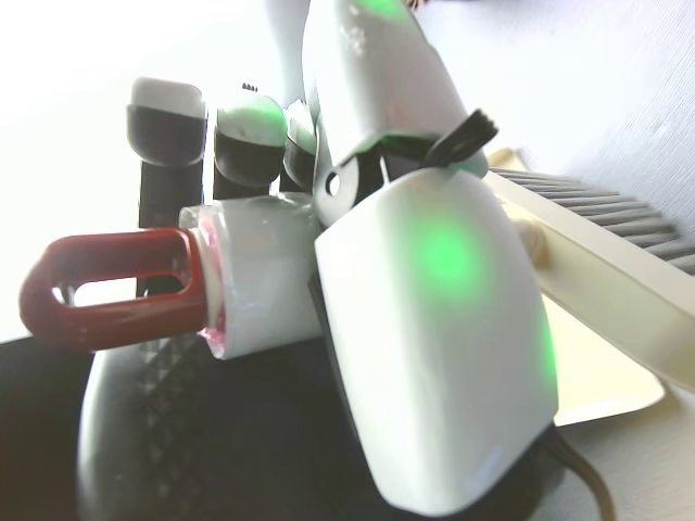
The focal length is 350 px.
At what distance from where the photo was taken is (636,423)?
0.642 ft

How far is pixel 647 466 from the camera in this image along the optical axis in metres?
0.20

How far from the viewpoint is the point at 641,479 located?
7.92 inches

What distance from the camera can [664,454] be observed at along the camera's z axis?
18.6cm
